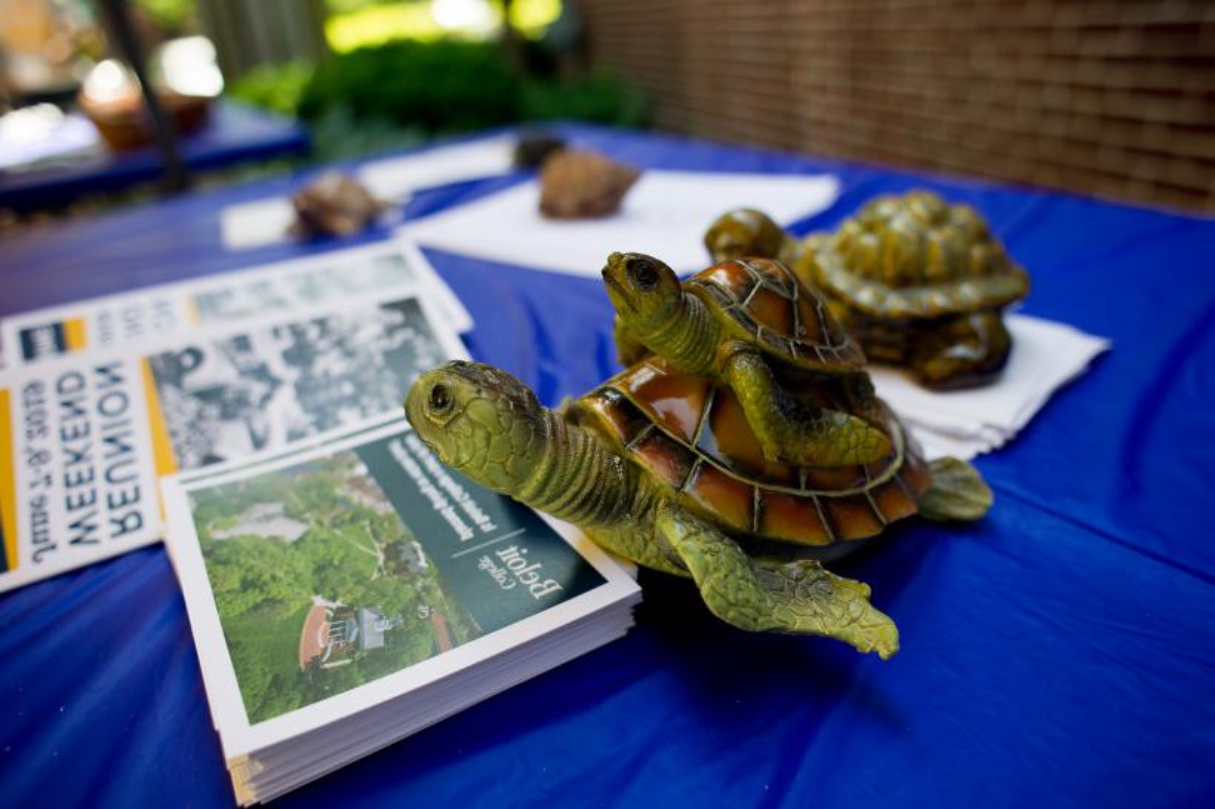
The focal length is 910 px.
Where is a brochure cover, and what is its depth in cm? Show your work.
Pixel: (359, 586)
Opposite edges: (190, 617), (599, 550)
Apparent size = sqrt((599 - 190)**2 + (617 - 550)**2) = 414 px
Actual size ~ 14.7 cm
Distance = focal length * actual size / apparent size = 910 * 14.7 / 414 = 32.3 cm
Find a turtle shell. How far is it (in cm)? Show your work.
Pixel: (738, 467)
Opposite edges: (578, 402), (910, 514)
Apparent size = sqrt((910 - 578)**2 + (514 - 402)**2) = 350 px
Actual size ~ 11.7 cm
Distance = focal length * actual size / apparent size = 910 * 11.7 / 350 = 30.4 cm
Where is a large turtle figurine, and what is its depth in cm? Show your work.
Pixel: (694, 491)
Opposite edges: (409, 402), (978, 517)
Apparent size = sqrt((978 - 409)**2 + (517 - 402)**2) = 581 px
Actual size ~ 19.0 cm
Distance = focal length * actual size / apparent size = 910 * 19.0 / 581 = 29.8 cm
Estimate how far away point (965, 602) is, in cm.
32.2
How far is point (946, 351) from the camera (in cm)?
43.6
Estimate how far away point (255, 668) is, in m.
0.289
